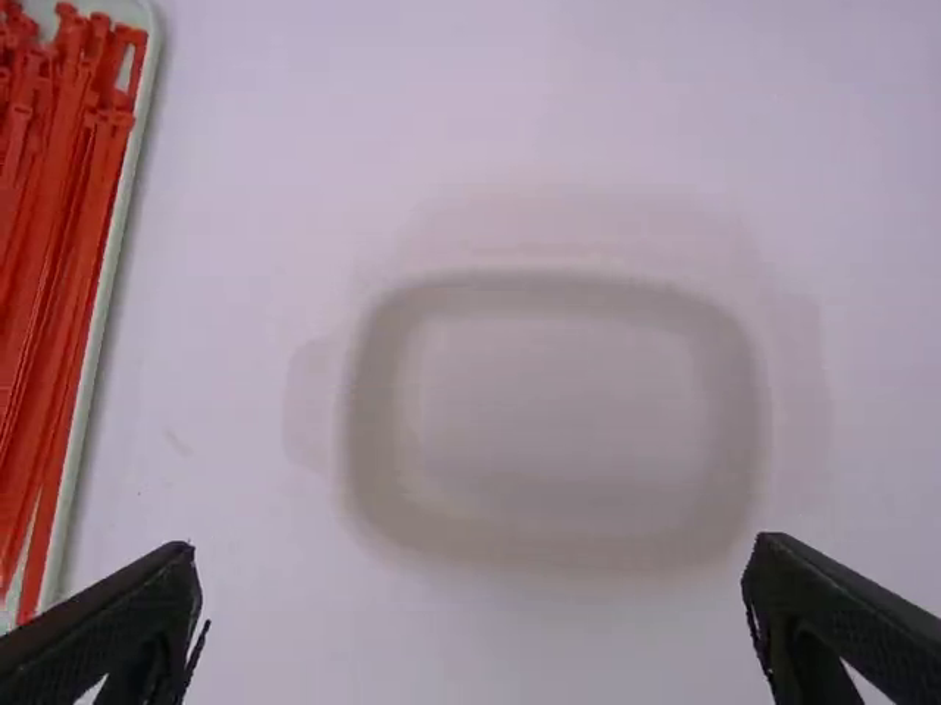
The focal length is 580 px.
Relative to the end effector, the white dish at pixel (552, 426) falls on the right.
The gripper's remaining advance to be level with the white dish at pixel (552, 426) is 177 mm.
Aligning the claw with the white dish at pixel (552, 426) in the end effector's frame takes 39 mm right and 85 mm down.
